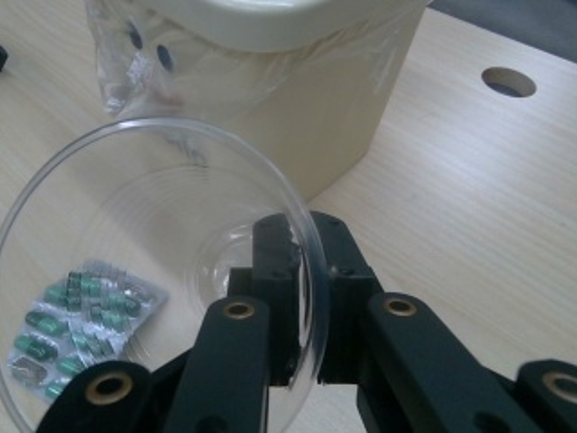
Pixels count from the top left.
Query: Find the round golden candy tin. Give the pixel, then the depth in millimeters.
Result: no round golden candy tin in this image
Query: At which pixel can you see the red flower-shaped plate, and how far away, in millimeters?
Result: red flower-shaped plate not found
